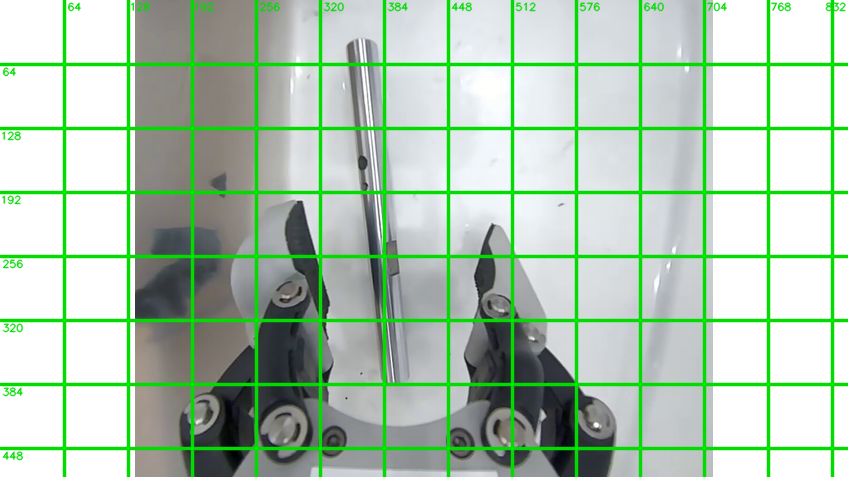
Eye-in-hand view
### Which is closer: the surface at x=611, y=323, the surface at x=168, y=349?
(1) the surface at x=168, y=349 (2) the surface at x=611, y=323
(1) the surface at x=168, y=349

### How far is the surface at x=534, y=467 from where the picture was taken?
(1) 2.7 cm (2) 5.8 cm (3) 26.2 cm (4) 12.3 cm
(2) 5.8 cm

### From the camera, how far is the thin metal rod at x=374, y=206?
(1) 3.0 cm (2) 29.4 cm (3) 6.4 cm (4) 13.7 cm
(4) 13.7 cm

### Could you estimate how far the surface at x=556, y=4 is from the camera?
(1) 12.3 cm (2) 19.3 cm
(1) 12.3 cm

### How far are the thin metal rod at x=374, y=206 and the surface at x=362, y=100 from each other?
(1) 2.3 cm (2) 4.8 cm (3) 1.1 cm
(2) 4.8 cm

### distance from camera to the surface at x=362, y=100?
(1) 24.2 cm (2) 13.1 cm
(2) 13.1 cm

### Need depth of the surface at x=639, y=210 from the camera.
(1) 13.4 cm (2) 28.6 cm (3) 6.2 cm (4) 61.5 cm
(1) 13.4 cm

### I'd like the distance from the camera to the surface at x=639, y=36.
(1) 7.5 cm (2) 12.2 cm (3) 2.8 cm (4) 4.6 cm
(2) 12.2 cm

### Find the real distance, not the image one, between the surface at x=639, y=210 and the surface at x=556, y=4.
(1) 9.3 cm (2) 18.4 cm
(1) 9.3 cm

